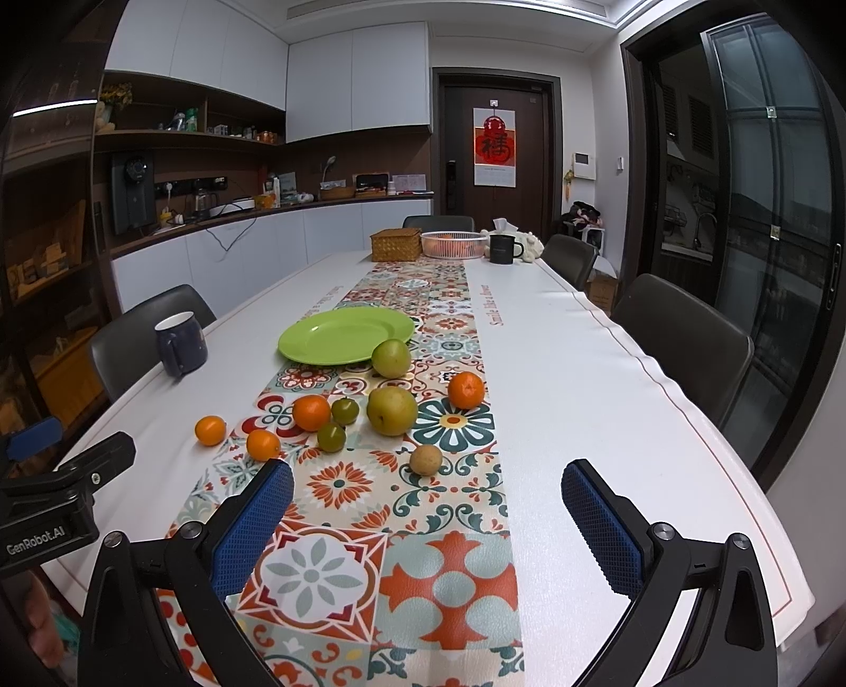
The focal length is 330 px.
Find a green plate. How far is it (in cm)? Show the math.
Pixel: (345, 335)
Opposite edges: (278, 349), (412, 322)
Apparent span = sqrt((412 - 278)^2 + (349 - 322)^2) = 137 px
Real span ≈ 21.9 cm
Depth = focal length * real span / apparent span = 330 * 21.9 / 137 = 52.8 cm
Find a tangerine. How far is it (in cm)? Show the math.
Pixel: (465, 390)
Opposite edges: (466, 371), (466, 409)
Apparent span = 409 - 371 = 38 px
Real span ≈ 4.0 cm
Depth = focal length * real span / apparent span = 330 * 4.0 / 38 = 34.7 cm
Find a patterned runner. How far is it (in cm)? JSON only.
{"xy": [383, 578], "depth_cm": 18.7}
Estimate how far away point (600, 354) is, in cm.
47.1
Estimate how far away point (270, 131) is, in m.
1.802
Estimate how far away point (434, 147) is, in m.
1.992
